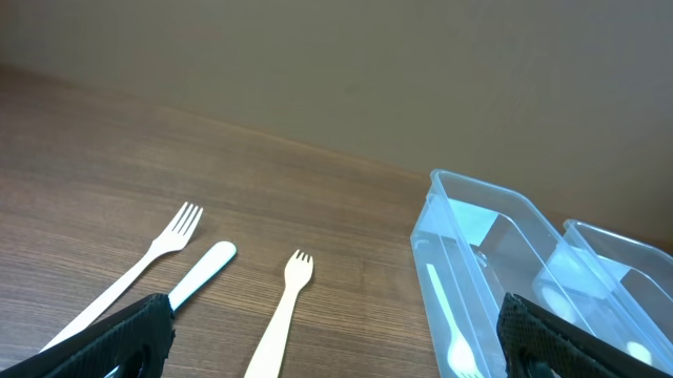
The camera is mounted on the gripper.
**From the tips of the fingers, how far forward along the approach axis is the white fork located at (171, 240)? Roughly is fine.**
8 inches

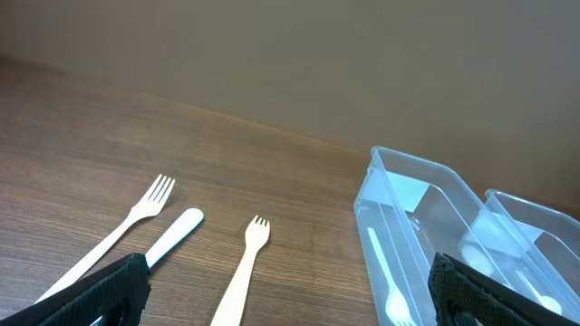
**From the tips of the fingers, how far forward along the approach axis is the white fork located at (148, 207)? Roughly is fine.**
8 inches

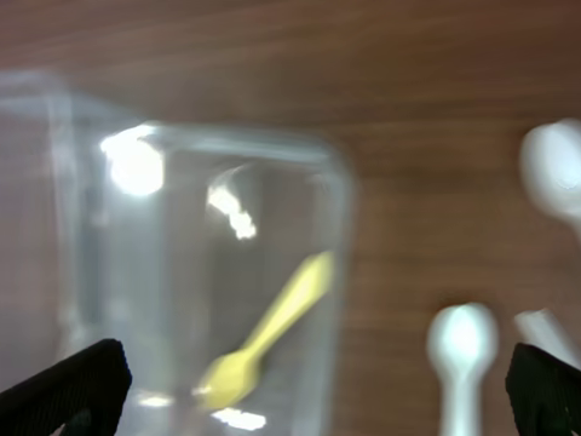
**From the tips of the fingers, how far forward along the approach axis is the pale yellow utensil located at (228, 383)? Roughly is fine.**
7 inches

